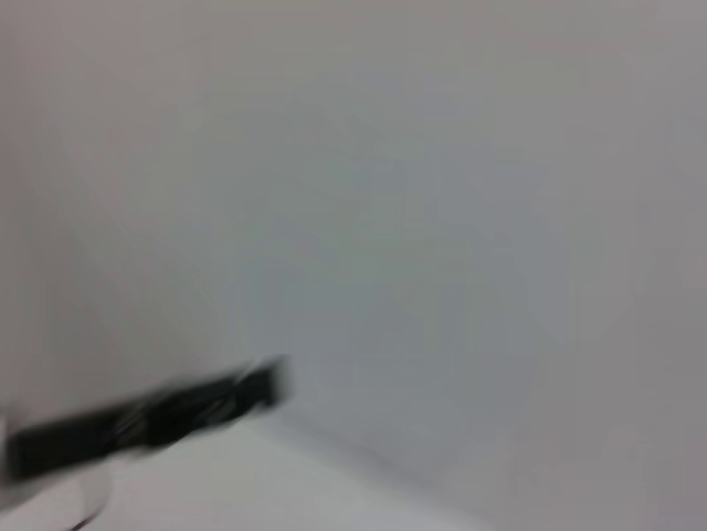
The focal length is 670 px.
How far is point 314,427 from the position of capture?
653 millimetres

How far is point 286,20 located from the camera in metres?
0.474

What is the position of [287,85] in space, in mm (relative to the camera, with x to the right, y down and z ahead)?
(-54, -135, 498)

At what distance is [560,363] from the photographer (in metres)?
0.386

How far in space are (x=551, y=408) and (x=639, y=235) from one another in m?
0.131

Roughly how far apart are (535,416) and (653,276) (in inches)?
5.23

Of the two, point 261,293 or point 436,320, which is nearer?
point 436,320

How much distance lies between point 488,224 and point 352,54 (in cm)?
14.5

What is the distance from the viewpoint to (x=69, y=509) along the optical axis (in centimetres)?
74.1

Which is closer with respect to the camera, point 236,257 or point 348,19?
point 348,19

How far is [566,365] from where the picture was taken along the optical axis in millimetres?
383

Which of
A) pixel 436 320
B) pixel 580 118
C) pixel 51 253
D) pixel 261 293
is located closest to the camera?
pixel 580 118

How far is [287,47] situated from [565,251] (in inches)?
9.97

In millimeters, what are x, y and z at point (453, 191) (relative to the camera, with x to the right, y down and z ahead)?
(56, -46, 407)

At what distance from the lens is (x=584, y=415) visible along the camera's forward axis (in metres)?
0.386

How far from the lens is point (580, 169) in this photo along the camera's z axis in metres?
0.340

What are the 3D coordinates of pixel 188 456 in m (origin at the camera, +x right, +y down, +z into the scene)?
(-0.206, 0.225, 0.802)

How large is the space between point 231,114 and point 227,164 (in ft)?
0.169

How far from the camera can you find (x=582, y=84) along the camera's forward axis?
323 mm

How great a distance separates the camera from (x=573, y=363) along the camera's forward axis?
379mm

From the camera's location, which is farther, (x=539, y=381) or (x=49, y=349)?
(x=49, y=349)

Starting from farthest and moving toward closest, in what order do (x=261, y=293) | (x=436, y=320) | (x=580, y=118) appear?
(x=261, y=293), (x=436, y=320), (x=580, y=118)

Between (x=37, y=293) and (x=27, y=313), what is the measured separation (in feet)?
0.111
